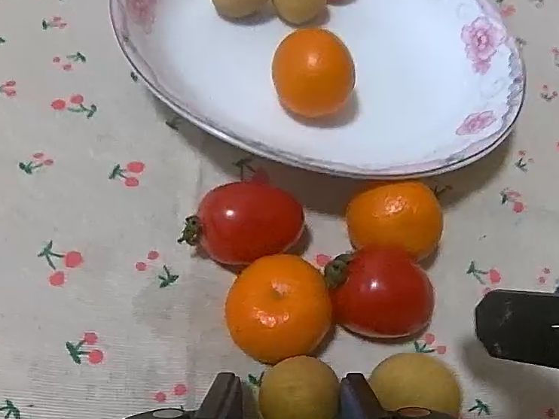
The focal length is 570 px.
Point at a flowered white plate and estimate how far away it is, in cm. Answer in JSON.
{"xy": [438, 95], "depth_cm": 24.9}
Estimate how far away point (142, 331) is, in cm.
17.8
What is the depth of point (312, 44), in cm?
20.8
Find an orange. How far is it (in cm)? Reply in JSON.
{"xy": [279, 306], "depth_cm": 16.8}
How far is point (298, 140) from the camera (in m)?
0.22
